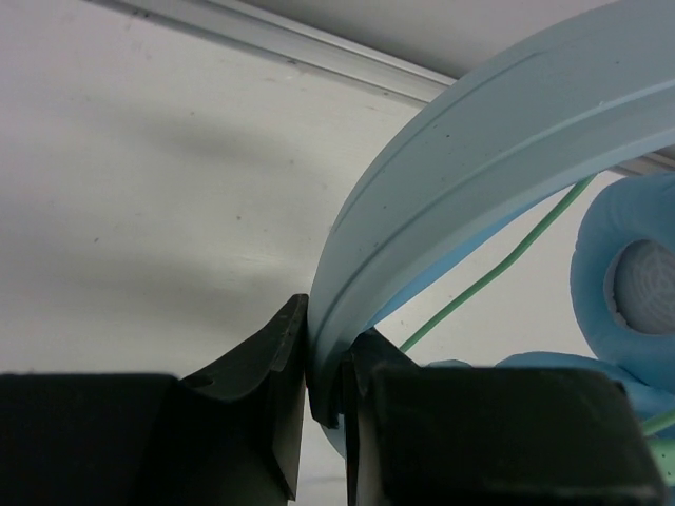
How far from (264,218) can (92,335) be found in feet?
0.624

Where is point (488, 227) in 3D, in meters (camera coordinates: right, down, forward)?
(0.031, -0.006, 0.081)

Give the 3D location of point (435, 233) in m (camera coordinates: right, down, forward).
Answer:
(0.020, -0.004, 0.083)

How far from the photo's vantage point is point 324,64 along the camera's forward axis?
457mm

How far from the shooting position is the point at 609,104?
0.071 metres

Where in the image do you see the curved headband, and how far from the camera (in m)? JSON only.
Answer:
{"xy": [474, 137], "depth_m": 0.083}

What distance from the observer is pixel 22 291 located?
34.7 centimetres

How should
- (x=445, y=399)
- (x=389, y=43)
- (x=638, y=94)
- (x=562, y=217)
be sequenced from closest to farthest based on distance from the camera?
(x=445, y=399) → (x=638, y=94) → (x=389, y=43) → (x=562, y=217)

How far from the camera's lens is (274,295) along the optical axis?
42.3cm

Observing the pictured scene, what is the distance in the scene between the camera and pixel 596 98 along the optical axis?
0.072 m

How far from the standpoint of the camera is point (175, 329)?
39.1 centimetres

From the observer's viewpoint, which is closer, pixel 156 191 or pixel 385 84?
pixel 156 191

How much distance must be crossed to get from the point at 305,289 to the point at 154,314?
0.487ft

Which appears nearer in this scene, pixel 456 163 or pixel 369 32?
pixel 456 163

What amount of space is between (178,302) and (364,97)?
29.4 centimetres

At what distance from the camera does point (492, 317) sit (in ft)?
1.711

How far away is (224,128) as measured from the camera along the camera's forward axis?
1.320 ft

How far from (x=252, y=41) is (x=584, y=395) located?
471mm
